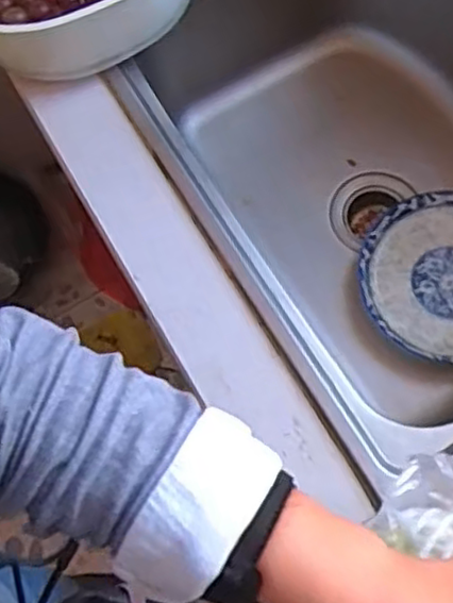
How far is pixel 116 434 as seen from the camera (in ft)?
1.085

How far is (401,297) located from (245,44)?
0.368 metres

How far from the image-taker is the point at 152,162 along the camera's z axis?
26.69 inches

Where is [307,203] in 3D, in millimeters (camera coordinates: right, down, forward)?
(105, -126, 900)

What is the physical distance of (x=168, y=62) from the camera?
887 mm

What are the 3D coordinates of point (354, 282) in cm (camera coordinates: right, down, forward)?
(14.6, -2.4, 80.2)

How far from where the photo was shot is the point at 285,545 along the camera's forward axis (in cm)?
32.6

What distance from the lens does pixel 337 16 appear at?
0.836 metres

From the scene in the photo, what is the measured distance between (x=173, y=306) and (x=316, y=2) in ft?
1.420

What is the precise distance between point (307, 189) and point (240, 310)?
32.1 centimetres

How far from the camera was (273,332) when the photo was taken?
0.611m

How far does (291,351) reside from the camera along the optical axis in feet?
1.983

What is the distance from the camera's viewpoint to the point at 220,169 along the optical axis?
910 mm

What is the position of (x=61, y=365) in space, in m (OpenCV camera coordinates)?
(-0.073, 0.027, 0.339)

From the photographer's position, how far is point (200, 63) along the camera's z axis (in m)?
0.893

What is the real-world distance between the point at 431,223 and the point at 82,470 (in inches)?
23.16
